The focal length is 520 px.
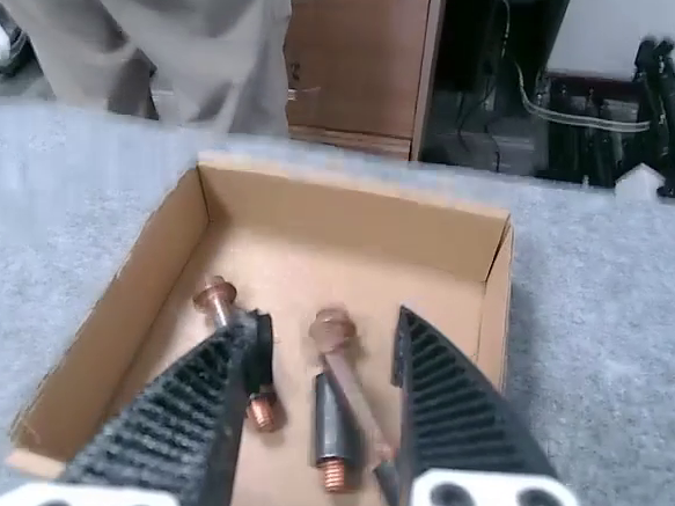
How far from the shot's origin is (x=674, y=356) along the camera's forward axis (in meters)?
0.226

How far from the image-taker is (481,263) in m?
0.243

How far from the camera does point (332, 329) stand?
0.220 metres

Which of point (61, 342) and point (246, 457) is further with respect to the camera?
point (61, 342)

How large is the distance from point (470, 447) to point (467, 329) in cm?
14.8

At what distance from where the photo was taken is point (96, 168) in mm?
309

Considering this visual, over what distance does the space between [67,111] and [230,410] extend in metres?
0.317

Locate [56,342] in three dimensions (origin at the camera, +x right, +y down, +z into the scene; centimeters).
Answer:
(-12.9, 4.1, 23.7)

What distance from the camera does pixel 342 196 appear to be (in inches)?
9.42

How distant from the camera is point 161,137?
325 millimetres

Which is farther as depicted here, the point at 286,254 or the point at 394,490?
the point at 286,254

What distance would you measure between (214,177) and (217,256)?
0.129ft

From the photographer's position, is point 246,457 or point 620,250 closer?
point 246,457

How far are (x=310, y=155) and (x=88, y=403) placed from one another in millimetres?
178

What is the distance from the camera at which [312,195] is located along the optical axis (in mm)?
244

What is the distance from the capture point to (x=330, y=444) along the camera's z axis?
188 mm

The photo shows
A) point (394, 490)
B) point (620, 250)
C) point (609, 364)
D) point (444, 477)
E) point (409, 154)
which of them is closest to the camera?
point (444, 477)

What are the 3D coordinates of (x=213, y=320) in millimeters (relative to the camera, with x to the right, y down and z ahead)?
(-55, 30, 231)

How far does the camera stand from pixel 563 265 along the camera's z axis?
0.257 metres

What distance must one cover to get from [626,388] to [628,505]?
4.7 centimetres

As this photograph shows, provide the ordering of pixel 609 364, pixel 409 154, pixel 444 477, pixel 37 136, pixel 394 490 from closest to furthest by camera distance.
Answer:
pixel 444 477
pixel 394 490
pixel 609 364
pixel 37 136
pixel 409 154

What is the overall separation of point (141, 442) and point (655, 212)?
27.7cm

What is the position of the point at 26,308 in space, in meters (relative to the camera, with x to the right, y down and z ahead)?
(-0.150, 0.027, 0.249)
